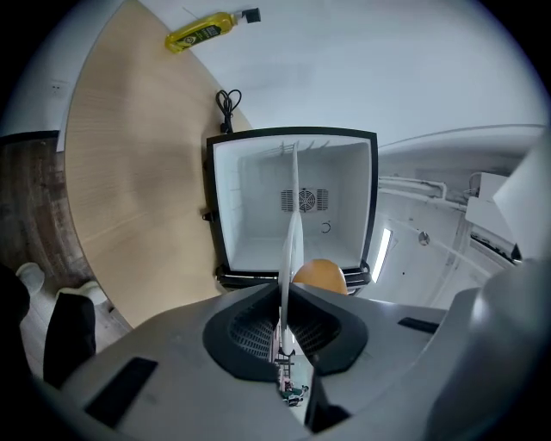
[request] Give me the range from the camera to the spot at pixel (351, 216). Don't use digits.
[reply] Thirty-eight centimetres
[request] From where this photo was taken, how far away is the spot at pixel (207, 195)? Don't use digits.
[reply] Thirty-three centimetres
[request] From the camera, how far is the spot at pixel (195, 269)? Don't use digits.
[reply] Twenty-seven centimetres
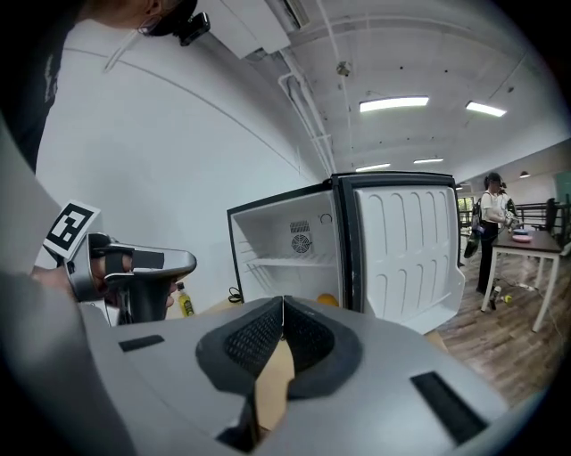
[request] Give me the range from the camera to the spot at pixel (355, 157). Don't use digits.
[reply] Three hundred sixty-six centimetres
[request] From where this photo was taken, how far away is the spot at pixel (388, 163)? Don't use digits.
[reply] Three hundred twenty-eight centimetres
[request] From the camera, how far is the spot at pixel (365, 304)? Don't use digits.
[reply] Twenty-four centimetres
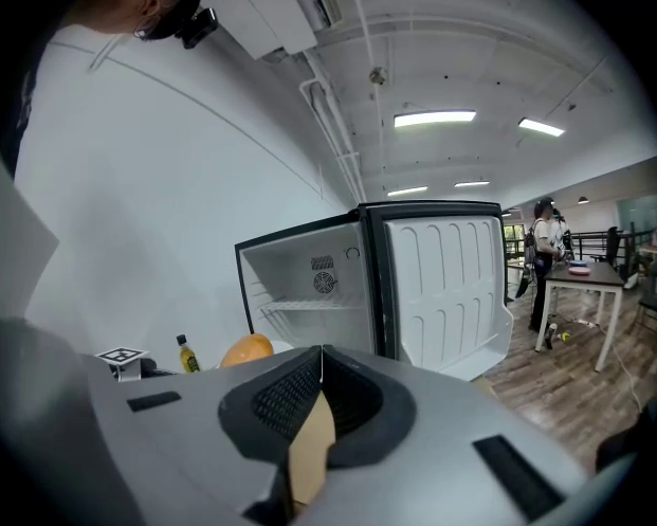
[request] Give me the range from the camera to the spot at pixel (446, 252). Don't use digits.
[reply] Twenty-eight centimetres
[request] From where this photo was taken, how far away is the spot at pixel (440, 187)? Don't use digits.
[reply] Three hundred sixty-six centimetres
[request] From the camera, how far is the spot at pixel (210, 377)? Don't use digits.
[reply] Five centimetres
